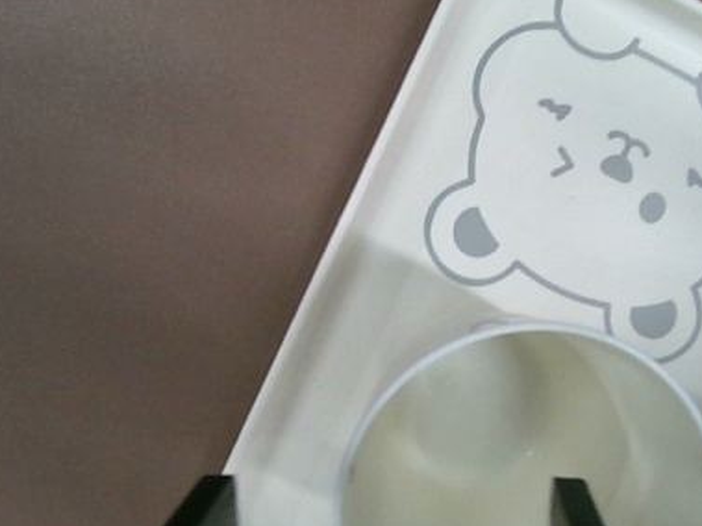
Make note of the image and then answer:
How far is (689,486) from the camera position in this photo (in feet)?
0.53

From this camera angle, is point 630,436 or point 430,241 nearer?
point 630,436

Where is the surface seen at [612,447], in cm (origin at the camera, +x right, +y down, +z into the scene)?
(7.2, 5.1, 19.0)

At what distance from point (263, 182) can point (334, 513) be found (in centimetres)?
10.1

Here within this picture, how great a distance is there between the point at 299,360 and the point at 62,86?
104mm

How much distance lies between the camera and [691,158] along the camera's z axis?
0.686 ft

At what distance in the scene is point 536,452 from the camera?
21.4 cm

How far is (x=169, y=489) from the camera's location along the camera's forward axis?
223 mm

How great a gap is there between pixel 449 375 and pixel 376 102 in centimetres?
8.4

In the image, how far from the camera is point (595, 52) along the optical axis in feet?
0.68

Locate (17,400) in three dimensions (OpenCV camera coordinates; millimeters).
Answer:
(-97, 40, 222)

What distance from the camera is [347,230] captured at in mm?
213

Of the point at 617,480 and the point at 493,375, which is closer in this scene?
the point at 617,480

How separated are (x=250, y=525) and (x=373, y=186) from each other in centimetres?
10.6

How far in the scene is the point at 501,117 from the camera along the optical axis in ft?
0.69

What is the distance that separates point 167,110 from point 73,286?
0.06 m

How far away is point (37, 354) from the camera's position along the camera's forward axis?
0.22 meters

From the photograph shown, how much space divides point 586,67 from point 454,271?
0.238ft

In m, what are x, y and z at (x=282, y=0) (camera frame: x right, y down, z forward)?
(-0.019, -0.076, 0.212)

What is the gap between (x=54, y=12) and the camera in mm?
214
